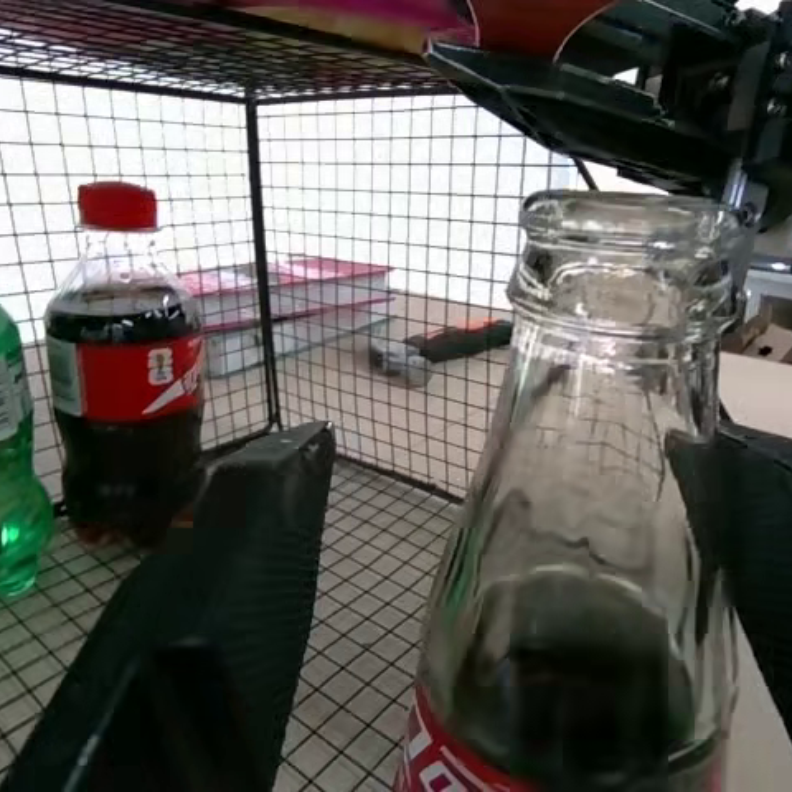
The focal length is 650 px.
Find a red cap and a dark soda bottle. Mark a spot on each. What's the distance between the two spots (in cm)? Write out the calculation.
Red cap: pixel (111, 205), depth ≈ 25.3 cm
Dark soda bottle: pixel (124, 342), depth ≈ 27.3 cm
Gap in the image plane ≈ 5.3 cm
Depth gap = 27.3 − 25.3 = 2.0 cm
Straight-line distance = √(gap in the image plane² + depth gap²) = √(5.3² + 2.0²) = 5.7 cm
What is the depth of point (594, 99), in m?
0.148
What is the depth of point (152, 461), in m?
0.295
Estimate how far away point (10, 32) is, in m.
0.216
